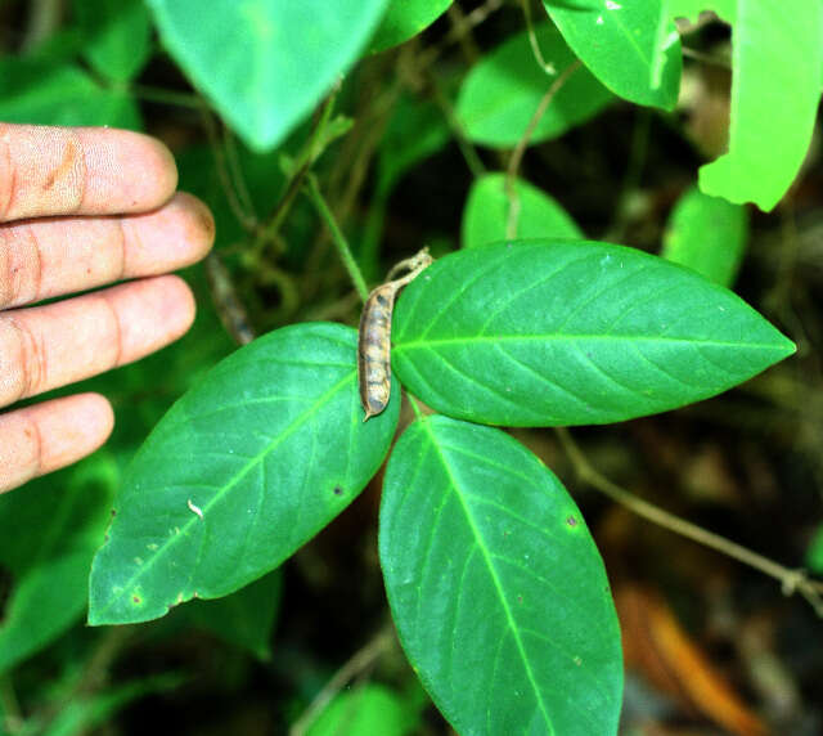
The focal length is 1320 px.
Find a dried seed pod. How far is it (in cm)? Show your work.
Position in the image: (381, 337)
Edges: (363, 420), (401, 261)
Apparent size = sqrt((401 - 363)^2 + (420 - 261)^2) = 163 px
True size: about 2.8 cm
Depth = focal length * true size / apparent size = 1320 * 2.8 / 163 = 22.7 cm
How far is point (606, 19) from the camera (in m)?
0.218
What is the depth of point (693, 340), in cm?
20.9
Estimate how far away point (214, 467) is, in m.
0.218
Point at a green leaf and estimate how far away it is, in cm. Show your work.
Position in the image: (574, 333)
Edges: (396, 333), (794, 345)
Apparent size = sqrt((794 - 396)^2 + (345 - 333)^2) = 398 px
True size: about 6.5 cm
Depth = focal length * true size / apparent size = 1320 * 6.5 / 398 = 21.6 cm
